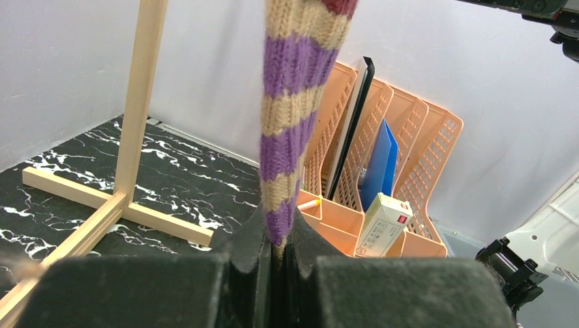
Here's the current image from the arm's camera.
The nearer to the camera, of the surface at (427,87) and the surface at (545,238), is the surface at (545,238).
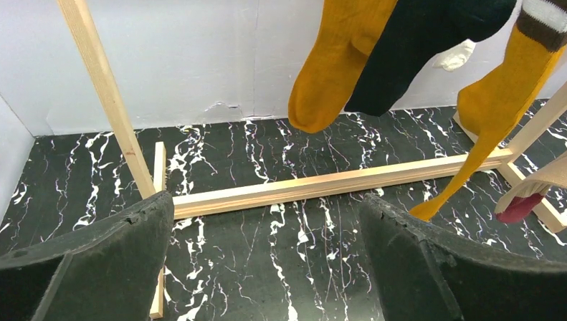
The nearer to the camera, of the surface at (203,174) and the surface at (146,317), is the surface at (146,317).
